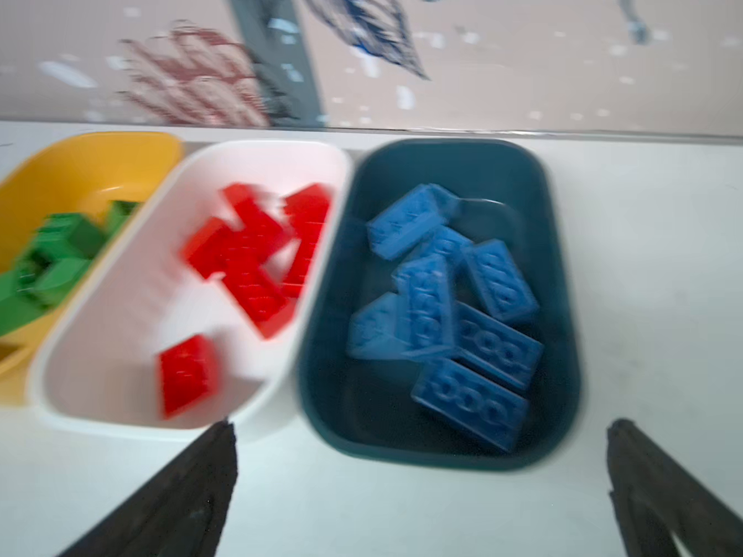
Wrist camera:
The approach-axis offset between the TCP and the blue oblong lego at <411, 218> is 23 cm.
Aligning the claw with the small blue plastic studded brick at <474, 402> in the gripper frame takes 4 cm to the right and 12 cm down.
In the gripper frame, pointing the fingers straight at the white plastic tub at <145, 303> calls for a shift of 22 cm to the left and 10 cm down.
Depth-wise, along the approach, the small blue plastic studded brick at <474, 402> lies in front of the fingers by 10 cm.
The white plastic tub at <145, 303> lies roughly 30 cm from the fingertips.
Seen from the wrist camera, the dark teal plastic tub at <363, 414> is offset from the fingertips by 4 cm to the left.
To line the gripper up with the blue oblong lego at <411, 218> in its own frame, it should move 1 cm to the left and 5 cm down.
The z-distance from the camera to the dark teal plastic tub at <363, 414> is 26 cm.
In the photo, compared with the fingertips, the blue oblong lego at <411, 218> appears higher.
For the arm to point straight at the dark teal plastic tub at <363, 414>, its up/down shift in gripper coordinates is 14 cm down.
